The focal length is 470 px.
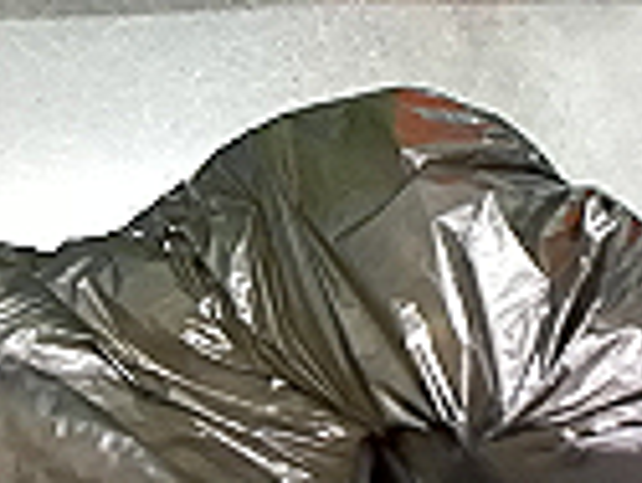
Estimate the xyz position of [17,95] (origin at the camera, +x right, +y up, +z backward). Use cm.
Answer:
(-34.8, 16.8, -53.6)

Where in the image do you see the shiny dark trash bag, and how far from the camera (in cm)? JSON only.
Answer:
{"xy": [279, 285], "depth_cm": 13.1}

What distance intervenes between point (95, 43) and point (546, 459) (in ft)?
2.147

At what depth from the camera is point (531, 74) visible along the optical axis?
3.062 feet

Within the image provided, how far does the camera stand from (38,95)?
1.789ft

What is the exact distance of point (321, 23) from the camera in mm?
737

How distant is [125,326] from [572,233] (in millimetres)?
131

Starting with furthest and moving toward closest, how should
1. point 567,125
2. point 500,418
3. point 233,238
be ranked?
point 567,125 > point 233,238 > point 500,418

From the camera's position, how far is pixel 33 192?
52.3cm

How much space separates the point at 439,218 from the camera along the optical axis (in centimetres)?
12.3

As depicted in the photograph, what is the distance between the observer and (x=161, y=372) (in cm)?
13.2

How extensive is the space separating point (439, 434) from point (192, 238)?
0.299 ft

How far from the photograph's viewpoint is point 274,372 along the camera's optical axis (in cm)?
12.7

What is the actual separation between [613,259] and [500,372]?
49mm

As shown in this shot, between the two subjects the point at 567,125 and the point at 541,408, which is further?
the point at 567,125

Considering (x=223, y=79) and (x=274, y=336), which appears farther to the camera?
(x=223, y=79)

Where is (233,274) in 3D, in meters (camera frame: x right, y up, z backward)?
(-0.025, -0.010, -0.135)

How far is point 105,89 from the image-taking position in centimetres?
57.8
